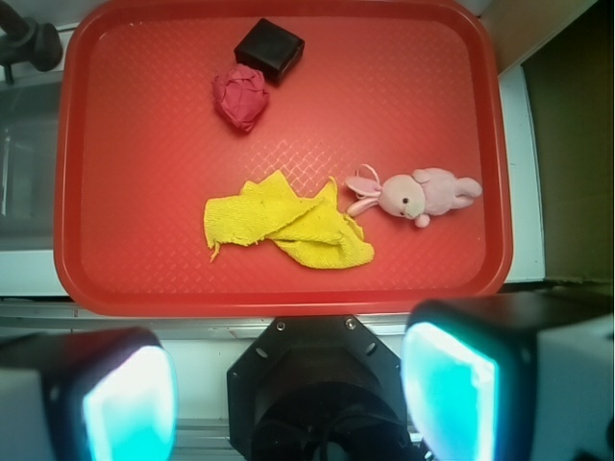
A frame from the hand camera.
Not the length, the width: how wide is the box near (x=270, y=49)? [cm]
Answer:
5.0 centimetres
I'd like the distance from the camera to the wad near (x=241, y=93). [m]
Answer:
0.271 metres
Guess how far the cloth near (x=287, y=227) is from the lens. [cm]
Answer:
27.3 centimetres
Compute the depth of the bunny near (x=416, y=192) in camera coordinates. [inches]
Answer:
10.5 inches
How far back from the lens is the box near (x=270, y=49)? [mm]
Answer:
271 millimetres
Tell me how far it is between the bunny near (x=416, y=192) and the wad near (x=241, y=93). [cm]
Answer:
17.2 centimetres
